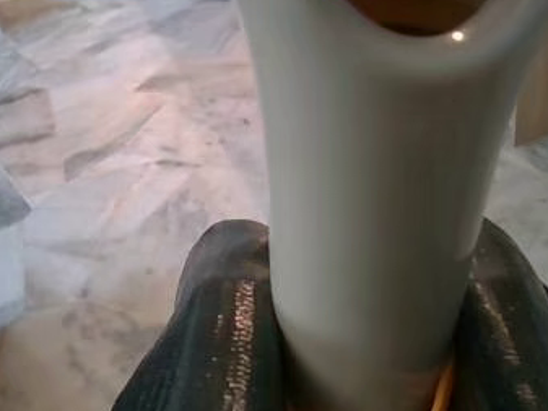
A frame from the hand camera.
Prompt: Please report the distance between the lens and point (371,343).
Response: 6.5 cm

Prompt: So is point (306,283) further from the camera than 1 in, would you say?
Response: Yes

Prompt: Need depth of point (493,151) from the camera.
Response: 6.0 cm

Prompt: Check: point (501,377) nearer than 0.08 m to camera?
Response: Yes

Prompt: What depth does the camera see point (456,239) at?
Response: 6.1 cm

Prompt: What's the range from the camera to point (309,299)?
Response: 6.4 cm

